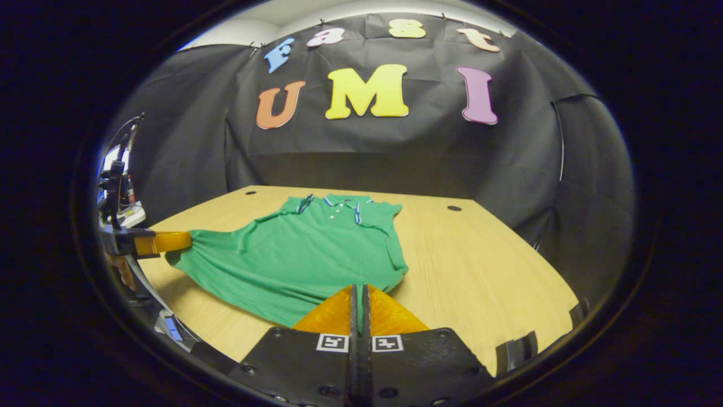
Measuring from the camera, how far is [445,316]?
7.26 inches

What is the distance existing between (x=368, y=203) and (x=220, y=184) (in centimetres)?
94.1

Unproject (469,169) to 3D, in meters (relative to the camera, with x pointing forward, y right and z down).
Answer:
(0.637, 0.437, -0.179)

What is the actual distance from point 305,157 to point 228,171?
59.6cm

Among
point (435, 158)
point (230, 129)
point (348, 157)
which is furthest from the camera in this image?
point (230, 129)

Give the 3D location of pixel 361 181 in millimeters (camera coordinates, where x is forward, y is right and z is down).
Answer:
(774, -9, -130)

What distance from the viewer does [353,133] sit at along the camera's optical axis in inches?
27.26

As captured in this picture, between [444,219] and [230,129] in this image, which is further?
[230,129]

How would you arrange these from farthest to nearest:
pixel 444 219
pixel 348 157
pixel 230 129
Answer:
pixel 230 129
pixel 348 157
pixel 444 219

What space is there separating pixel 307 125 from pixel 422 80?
570mm

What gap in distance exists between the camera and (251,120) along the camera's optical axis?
79.0 centimetres

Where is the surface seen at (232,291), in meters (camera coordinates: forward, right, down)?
(0.191, -0.198, 0.143)

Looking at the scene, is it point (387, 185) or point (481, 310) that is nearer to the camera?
point (481, 310)

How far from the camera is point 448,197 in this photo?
72.3 cm

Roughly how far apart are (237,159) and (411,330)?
1206 mm

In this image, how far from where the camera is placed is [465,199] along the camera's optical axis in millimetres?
700

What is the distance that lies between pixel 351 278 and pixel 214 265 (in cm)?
25.5

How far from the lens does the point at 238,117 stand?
0.770 m

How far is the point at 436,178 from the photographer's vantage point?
696mm

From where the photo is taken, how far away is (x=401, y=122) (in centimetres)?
63.5

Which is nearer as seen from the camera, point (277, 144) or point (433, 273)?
point (433, 273)

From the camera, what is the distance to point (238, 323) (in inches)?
5.74

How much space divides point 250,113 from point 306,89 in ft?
1.300
